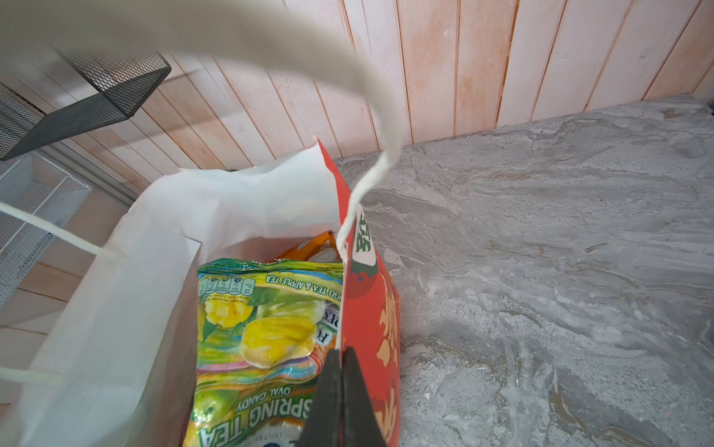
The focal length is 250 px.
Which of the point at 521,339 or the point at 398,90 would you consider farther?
the point at 398,90

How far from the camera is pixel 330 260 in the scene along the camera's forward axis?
235mm

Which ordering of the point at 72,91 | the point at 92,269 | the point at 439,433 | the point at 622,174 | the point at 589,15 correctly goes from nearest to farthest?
the point at 92,269, the point at 439,433, the point at 589,15, the point at 622,174, the point at 72,91

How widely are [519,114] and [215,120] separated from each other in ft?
1.78

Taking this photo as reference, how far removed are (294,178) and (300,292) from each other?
7.5 cm

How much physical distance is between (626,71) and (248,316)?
54.7 cm

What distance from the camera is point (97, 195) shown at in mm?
646

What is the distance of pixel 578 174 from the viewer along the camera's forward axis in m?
0.34

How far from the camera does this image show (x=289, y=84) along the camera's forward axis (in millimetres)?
417

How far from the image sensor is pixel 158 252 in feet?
0.61

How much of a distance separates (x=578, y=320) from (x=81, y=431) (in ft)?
1.36

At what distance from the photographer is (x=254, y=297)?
0.17 meters

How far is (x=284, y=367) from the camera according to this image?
0.508 ft

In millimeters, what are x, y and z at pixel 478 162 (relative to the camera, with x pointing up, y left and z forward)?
(86, -227, 404)

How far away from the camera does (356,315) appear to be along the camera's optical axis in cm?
11.1

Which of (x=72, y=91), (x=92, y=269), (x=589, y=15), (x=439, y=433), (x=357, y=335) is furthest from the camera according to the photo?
(x=72, y=91)

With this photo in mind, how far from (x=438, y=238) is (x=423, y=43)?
0.844 ft

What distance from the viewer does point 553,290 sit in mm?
285

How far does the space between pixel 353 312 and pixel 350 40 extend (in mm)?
373

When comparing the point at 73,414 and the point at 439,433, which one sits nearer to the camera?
the point at 73,414

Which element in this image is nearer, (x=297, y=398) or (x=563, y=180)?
(x=297, y=398)

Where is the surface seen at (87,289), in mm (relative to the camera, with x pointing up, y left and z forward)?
(-40, 152, 151)

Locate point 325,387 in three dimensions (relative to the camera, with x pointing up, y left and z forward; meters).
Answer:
(-0.044, 0.004, 0.069)
